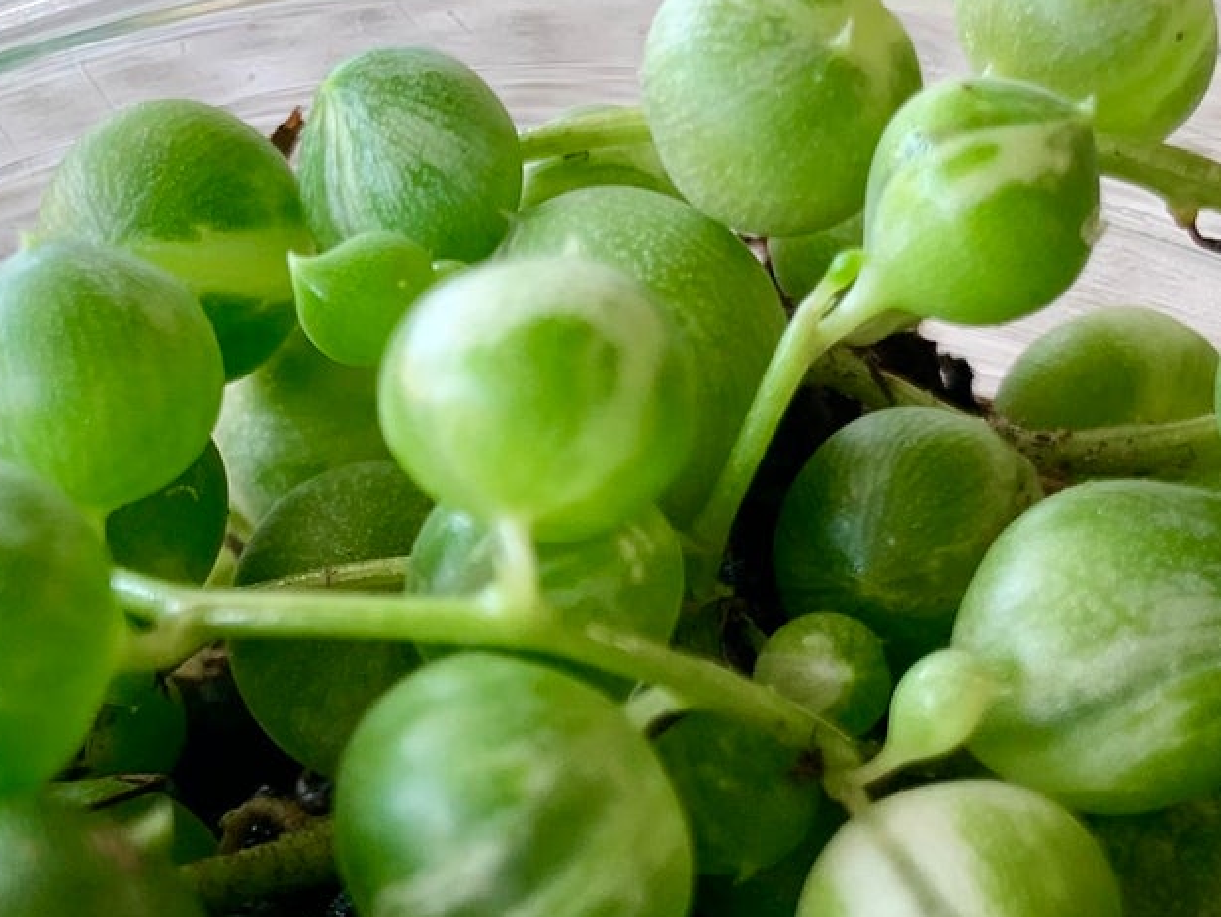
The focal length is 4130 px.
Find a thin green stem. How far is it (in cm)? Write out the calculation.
Pixel: (479, 627)
Opposite edges: (113, 582), (856, 748)
Span in pixels = √((856 − 113)² + (748 − 582)²) = 761 px
True span ≈ 1.9 cm
Depth = focal length × true span / span in pixels = 4130 × 1.9 / 761 = 10.3 cm
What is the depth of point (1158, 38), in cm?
11.9
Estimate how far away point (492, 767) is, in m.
0.10
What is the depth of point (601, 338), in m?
0.10
